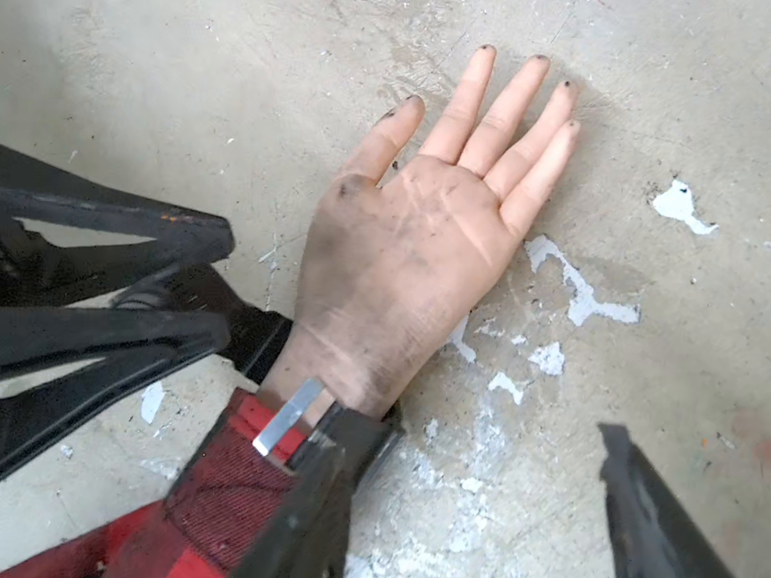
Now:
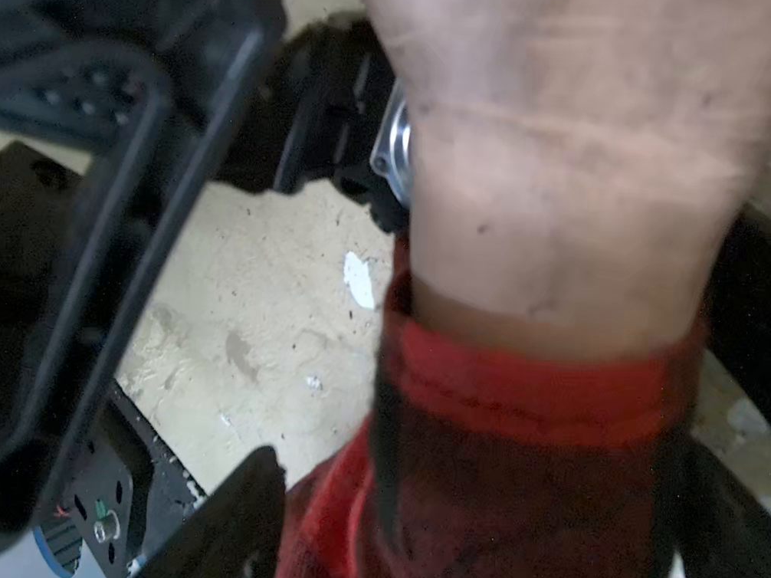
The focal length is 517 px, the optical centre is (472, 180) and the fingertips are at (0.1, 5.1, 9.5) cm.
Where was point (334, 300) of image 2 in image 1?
[127, 409]
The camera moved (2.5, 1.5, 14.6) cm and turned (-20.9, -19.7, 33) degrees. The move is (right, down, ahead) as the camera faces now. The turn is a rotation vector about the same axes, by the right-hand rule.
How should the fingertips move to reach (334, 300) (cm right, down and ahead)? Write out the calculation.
Same point in image 1: (127, 409)
Lens distortion: small, but non-square pixels can throw off triangulation
Estimated depth ≈ 17.0 cm
Right of the camera ≈ -4.5 cm
Down from the camera ≈ 3.7 cm
Offset = (right, down, depth) − fingertips = (-4.5, 3.7, 17.0) − (0.1, 5.1, 9.5) = (-4.6, -1.4, 7.5) cm
Would the fingertips close on that exact spot? no
